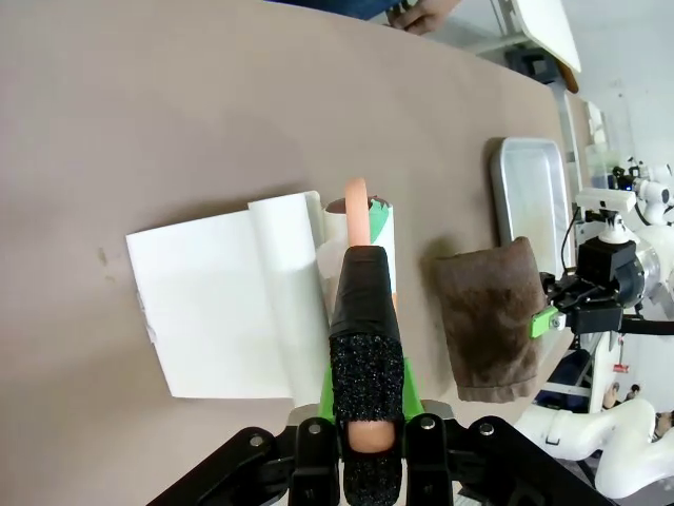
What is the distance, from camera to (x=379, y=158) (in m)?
0.33

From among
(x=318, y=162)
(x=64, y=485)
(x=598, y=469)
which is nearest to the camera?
(x=64, y=485)

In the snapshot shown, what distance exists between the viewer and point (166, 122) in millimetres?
210

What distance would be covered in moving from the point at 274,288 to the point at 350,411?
82 millimetres

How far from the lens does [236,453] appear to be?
0.280 feet

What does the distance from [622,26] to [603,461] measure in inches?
133.97

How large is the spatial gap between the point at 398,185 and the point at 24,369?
0.33m

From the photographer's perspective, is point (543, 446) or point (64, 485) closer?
point (64, 485)

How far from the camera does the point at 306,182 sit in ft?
0.93

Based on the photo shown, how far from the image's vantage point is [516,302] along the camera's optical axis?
33.1cm

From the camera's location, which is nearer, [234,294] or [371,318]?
[371,318]

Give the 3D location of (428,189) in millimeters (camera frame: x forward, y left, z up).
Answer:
(381, -93, 71)

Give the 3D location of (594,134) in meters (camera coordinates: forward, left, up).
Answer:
(1.663, -1.390, 0.671)

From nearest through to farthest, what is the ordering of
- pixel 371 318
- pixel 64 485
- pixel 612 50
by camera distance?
pixel 371 318, pixel 64 485, pixel 612 50

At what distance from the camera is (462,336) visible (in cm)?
36.7

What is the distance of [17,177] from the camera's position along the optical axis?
15.2cm

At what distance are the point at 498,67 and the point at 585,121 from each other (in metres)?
1.53

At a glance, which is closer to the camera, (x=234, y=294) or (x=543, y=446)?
(x=234, y=294)

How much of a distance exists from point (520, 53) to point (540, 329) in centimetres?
327.4

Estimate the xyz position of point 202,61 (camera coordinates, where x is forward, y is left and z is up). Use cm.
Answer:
(22.2, 9.0, 13.2)

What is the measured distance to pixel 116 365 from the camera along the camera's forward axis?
193 mm

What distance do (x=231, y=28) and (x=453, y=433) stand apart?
276 mm

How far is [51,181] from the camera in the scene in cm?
16.6
